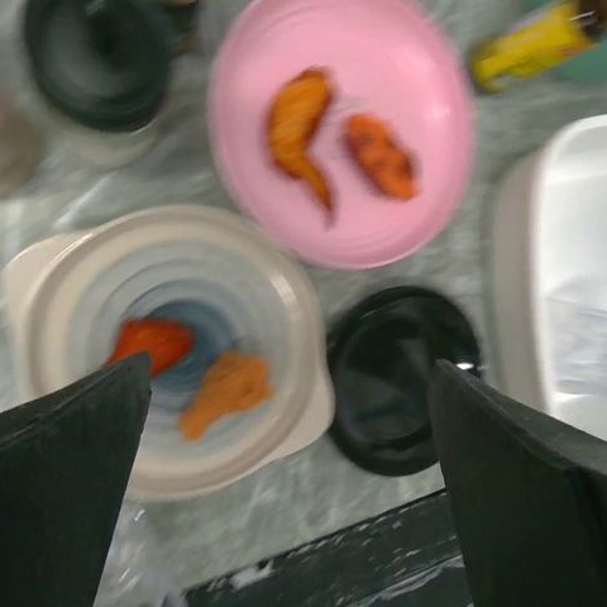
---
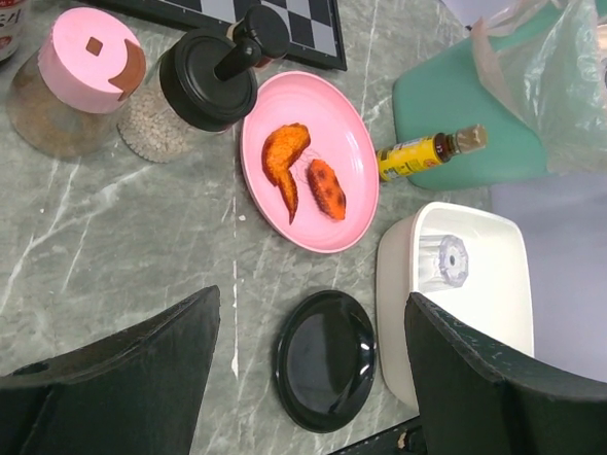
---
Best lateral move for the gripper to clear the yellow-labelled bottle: left.
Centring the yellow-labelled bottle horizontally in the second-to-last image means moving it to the left.
